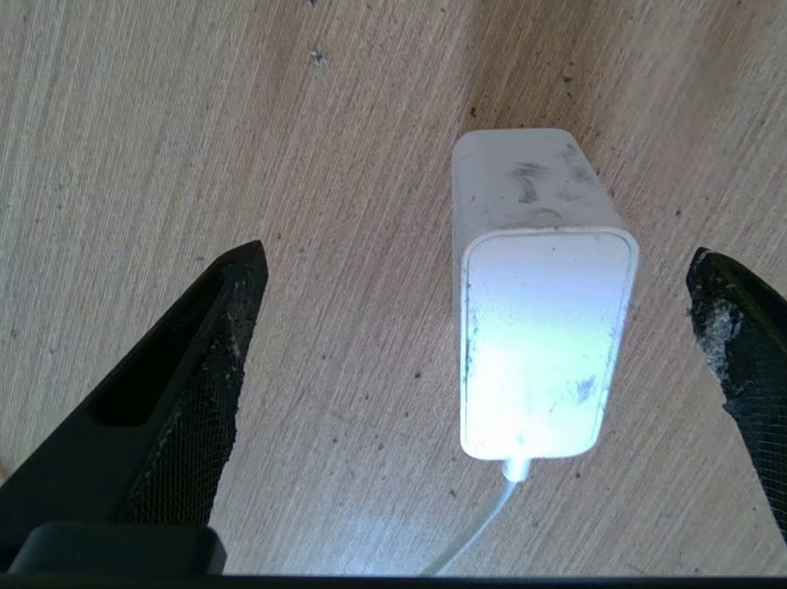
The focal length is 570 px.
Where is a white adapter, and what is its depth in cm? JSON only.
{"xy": [544, 241], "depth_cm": 9.0}
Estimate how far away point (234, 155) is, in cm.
13.7
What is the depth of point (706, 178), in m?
0.140
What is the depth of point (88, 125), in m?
0.135
